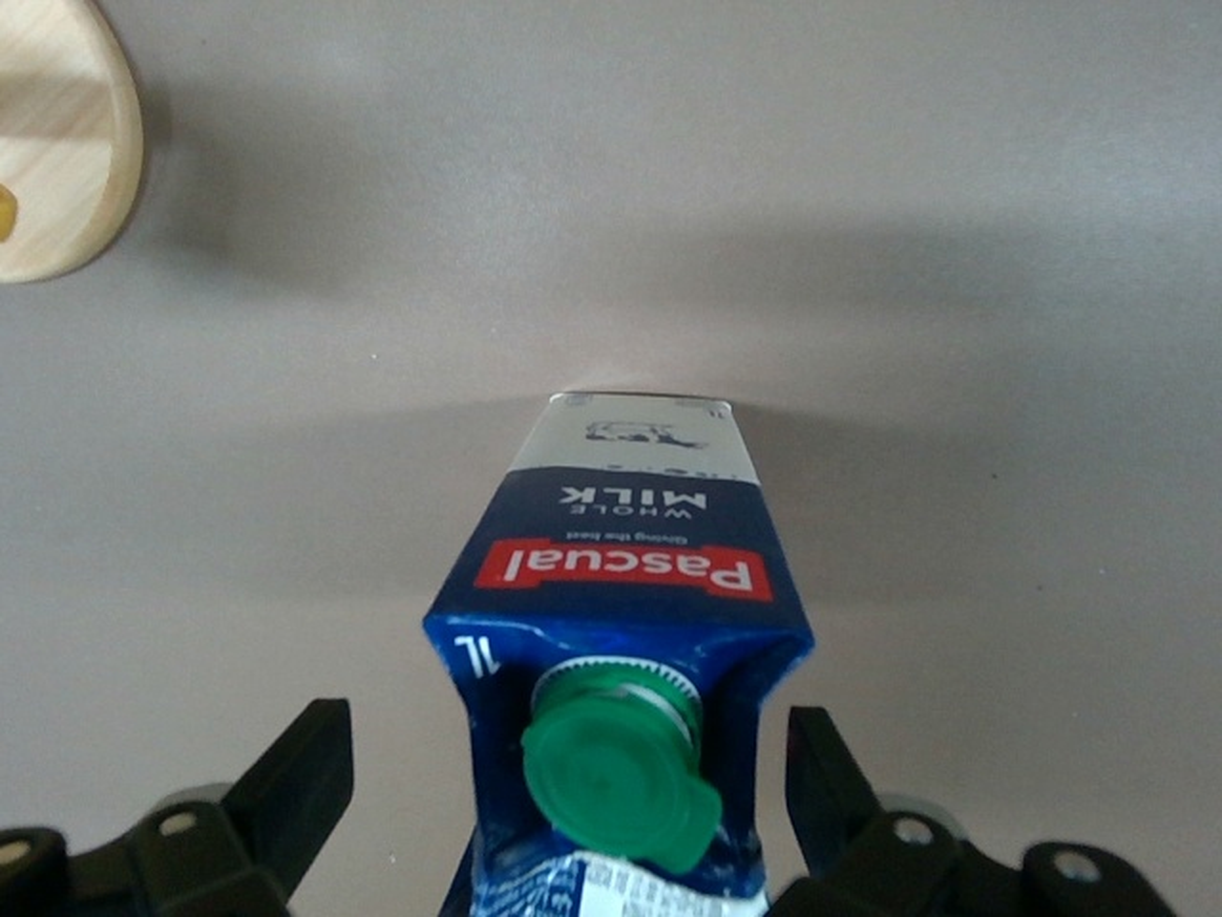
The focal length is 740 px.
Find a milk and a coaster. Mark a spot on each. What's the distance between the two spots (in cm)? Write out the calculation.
Milk: pixel (621, 631), depth ≈ 13.2 cm
Coaster: pixel (67, 136), depth ≈ 27.7 cm
Gap in the image plane ≈ 25.8 cm
Depth gap = 27.7 − 13.2 = 14.5 cm
Distance = √(gap in the image plane² + depth gap²) = √(25.8² + 14.5²) = 29.6 cm
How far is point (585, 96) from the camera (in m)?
0.276
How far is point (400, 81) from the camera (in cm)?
27.7
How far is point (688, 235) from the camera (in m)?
0.289
